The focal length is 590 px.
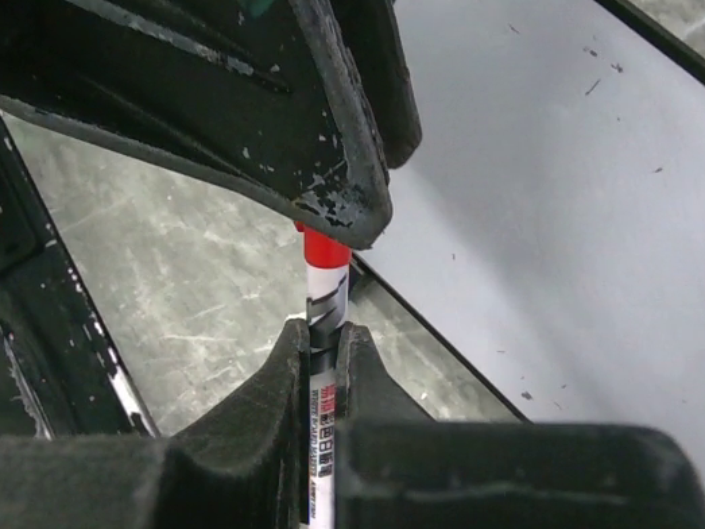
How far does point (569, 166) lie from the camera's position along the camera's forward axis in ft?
0.816

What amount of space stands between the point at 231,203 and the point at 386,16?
0.980 ft

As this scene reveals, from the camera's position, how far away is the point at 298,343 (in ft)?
0.413

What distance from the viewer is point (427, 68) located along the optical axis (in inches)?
10.61

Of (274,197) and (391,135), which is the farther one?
(391,135)

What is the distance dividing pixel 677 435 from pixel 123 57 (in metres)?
0.291

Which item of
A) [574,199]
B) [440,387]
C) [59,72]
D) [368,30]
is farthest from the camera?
[440,387]

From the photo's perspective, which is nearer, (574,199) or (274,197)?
(274,197)

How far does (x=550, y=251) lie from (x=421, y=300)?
0.324 ft

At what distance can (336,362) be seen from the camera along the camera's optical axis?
113 millimetres

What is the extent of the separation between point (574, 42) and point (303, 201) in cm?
16.1

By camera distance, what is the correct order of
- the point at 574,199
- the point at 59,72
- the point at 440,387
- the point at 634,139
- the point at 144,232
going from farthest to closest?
the point at 144,232 > the point at 440,387 > the point at 574,199 > the point at 634,139 > the point at 59,72

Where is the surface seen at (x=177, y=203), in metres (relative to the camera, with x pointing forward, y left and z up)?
(0.415, 0.124, 0.043)

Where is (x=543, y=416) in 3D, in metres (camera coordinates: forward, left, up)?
(0.335, -0.110, -0.087)

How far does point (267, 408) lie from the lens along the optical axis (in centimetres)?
9.0

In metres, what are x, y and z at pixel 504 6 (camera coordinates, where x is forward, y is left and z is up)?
(0.233, -0.061, 0.104)

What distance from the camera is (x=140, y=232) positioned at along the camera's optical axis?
41.3 centimetres

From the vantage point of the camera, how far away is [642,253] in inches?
9.70

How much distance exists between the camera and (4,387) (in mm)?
395

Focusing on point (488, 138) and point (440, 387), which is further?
point (440, 387)

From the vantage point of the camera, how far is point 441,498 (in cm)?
3.2

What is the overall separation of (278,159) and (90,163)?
364 millimetres

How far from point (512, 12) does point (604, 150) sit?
0.218 feet
